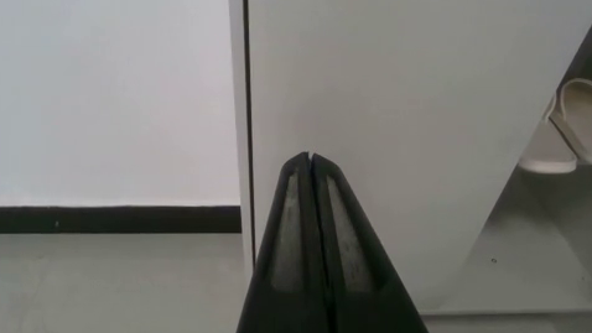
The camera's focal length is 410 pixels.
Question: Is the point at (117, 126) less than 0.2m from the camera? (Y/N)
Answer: N

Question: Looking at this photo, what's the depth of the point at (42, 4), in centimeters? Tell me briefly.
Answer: The distance between the lens and the point at (42, 4) is 44.4cm.

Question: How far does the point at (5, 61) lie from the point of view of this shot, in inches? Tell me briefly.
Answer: The range from the camera to the point at (5, 61) is 18.9in.

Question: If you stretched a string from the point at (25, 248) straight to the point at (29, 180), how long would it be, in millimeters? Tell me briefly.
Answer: The distance of the point at (25, 248) from the point at (29, 180) is about 123mm.

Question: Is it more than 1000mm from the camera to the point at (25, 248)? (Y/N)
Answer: N

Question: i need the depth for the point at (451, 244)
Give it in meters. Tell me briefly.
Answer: The camera is separated from the point at (451, 244) by 0.376m.

